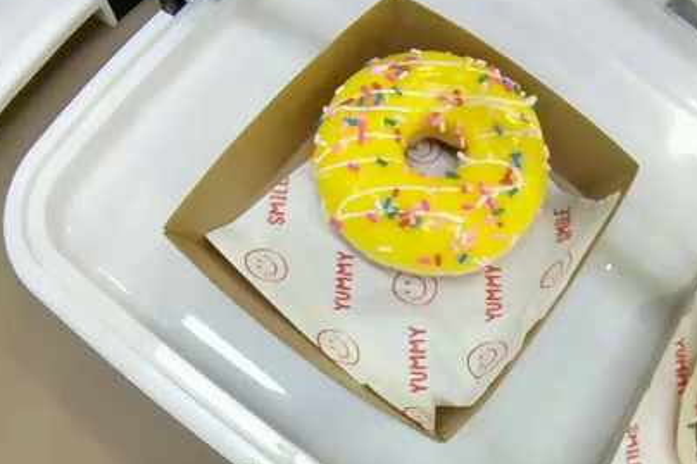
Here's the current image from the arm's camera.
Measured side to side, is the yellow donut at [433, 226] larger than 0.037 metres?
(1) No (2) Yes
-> 2
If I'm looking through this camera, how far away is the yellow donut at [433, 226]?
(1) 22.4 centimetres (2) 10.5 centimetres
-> 1
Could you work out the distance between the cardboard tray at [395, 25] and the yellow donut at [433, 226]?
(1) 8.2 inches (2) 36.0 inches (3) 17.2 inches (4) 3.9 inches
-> 4
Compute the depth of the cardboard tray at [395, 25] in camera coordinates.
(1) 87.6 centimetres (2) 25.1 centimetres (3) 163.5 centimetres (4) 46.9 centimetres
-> 2
